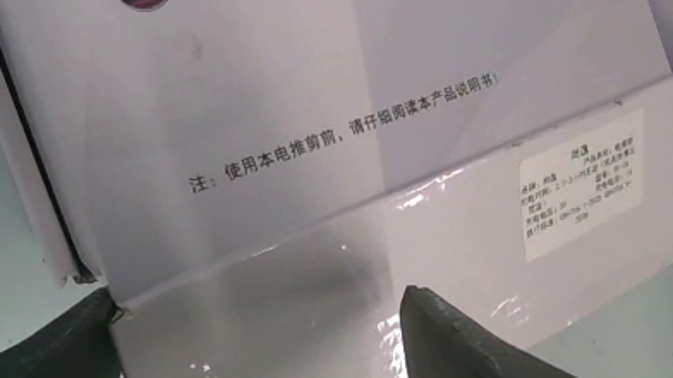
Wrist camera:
Question: Please report the distance between the fingertips and the printed lid at (368,19). Roughly is fine.
Answer: 67 mm

